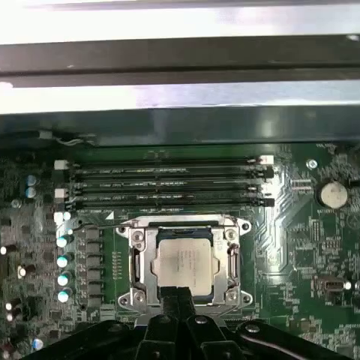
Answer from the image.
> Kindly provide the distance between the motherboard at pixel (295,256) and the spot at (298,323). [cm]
About 5.2 centimeters, straight-line.
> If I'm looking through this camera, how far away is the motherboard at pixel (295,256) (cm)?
Roughly 23.3 centimeters from the viewpoint.
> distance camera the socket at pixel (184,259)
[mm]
Looks like 220 millimeters.
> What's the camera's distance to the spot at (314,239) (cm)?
Estimated at 23.4 centimeters.
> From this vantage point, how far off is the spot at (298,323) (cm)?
That's 23.3 centimeters.
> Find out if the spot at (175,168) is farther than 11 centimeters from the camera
yes
